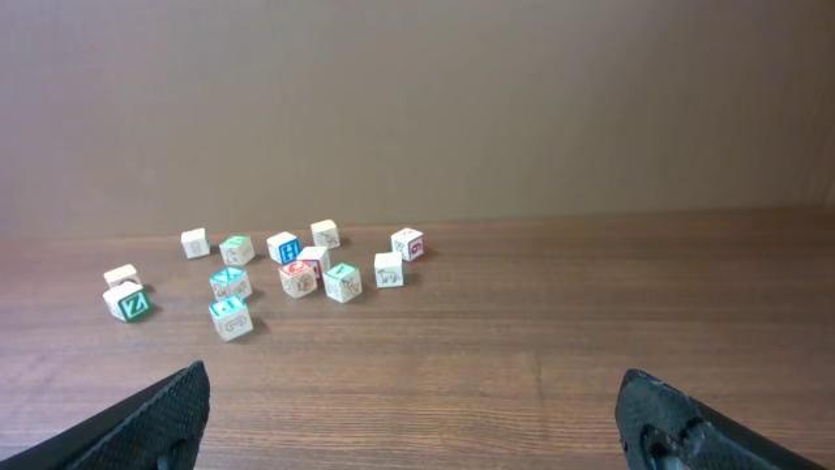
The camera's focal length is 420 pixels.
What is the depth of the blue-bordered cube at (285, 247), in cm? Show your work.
True size ≈ 4.0 cm
Edge pixels: (269, 253), (299, 243)
Size in the image = √((299 - 269)² + (253 - 243)²) = 32 px
Depth = focal length × true size / size in the image = 420 × 4.0 / 32 = 52.5 cm
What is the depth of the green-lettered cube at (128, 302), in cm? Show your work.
True size ≈ 4.3 cm
Edge pixels: (119, 284), (136, 318)
Size in the image = √((136 - 119)² + (318 - 284)²) = 38 px
Depth = focal length × true size / size in the image = 420 × 4.3 / 38 = 47.5 cm
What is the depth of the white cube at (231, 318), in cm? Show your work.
True size ≈ 3.9 cm
Edge pixels: (225, 299), (237, 336)
Size in the image = √((237 - 225)² + (336 - 299)²) = 39 px
Depth = focal length × true size / size in the image = 420 × 3.9 / 39 = 42.0 cm
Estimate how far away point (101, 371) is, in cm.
39.1
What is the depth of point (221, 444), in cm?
30.7
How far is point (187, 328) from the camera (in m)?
0.441
